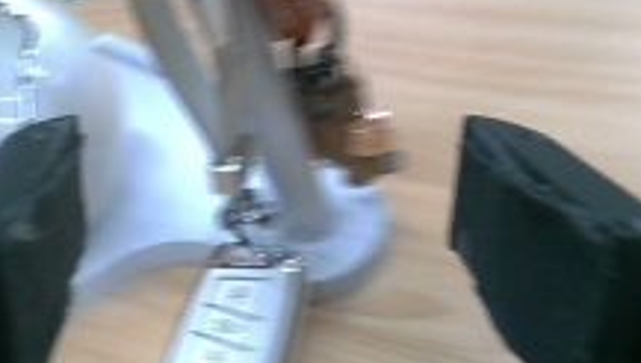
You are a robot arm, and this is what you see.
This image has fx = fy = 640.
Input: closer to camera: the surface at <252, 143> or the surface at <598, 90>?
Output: the surface at <252, 143>
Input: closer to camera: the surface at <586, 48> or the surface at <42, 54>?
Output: the surface at <42, 54>
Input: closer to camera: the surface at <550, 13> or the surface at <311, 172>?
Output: the surface at <311, 172>
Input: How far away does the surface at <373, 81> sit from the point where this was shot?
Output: 12 in
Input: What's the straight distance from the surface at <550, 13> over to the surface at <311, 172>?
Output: 6 in
